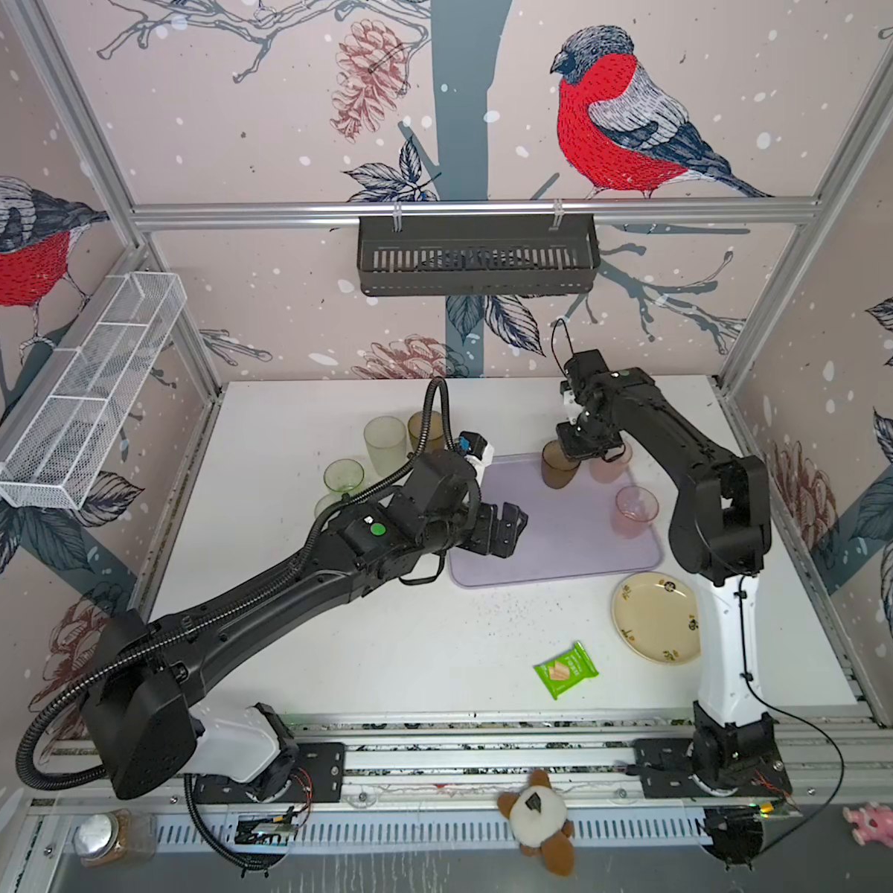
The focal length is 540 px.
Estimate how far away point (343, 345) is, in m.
1.197
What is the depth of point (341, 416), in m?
1.250
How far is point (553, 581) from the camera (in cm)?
90.6
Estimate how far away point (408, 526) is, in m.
0.578
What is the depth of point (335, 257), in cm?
101.1
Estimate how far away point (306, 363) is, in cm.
122.7
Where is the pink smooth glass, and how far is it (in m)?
(629, 519), 0.922 m
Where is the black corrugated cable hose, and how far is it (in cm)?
(410, 463), 58.6 cm
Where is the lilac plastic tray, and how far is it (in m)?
(570, 530), 0.985 m
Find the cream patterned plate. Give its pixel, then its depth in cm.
(655, 615), 87.3 cm
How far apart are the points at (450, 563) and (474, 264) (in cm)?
57.2
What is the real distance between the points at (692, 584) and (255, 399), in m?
0.962
